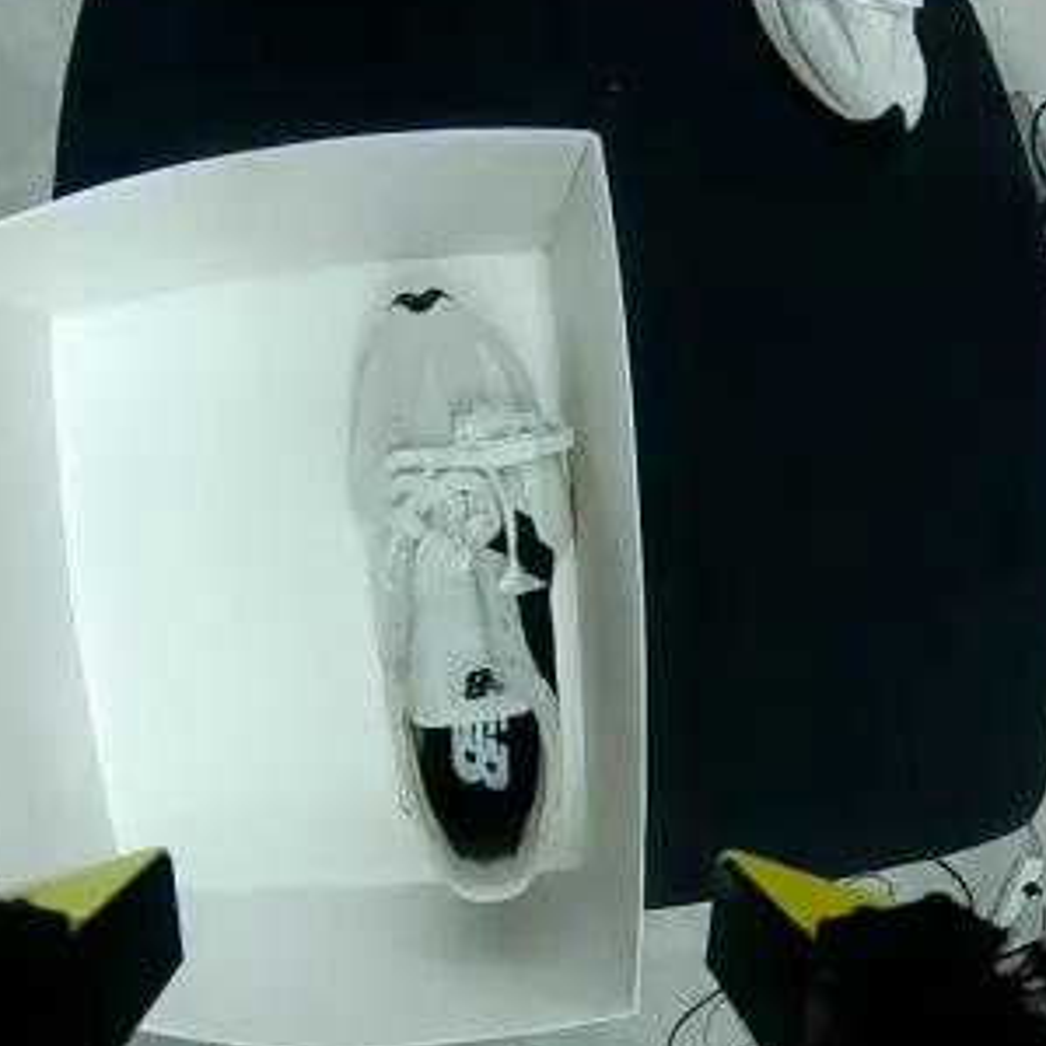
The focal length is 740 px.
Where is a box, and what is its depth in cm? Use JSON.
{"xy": [127, 351], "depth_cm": 38.6}
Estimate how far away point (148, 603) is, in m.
0.405
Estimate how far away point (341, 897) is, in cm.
42.0
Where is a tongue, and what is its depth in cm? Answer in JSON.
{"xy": [456, 673], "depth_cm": 31.2}
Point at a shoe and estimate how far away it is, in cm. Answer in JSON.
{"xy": [463, 509], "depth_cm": 32.3}
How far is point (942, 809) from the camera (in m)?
0.417
